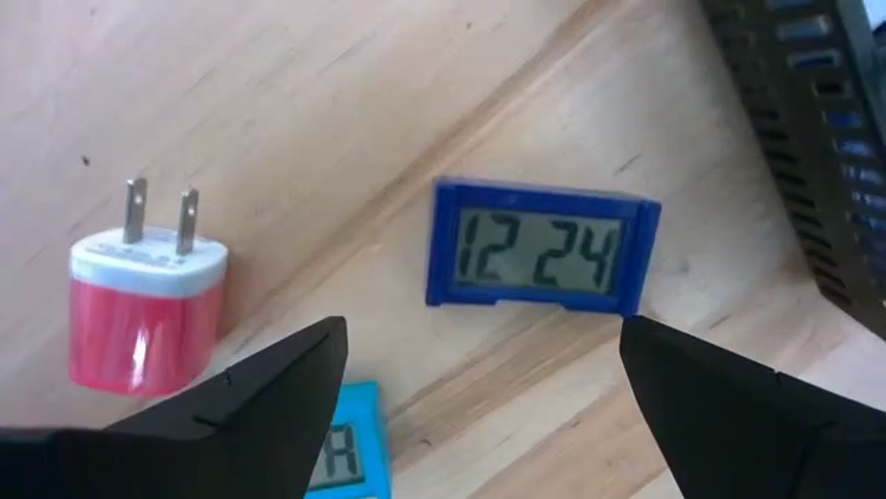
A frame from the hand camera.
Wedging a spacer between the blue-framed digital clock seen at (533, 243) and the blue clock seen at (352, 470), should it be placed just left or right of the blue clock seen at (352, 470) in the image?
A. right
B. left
A
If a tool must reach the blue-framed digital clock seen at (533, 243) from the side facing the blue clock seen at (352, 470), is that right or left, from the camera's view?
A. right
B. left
B
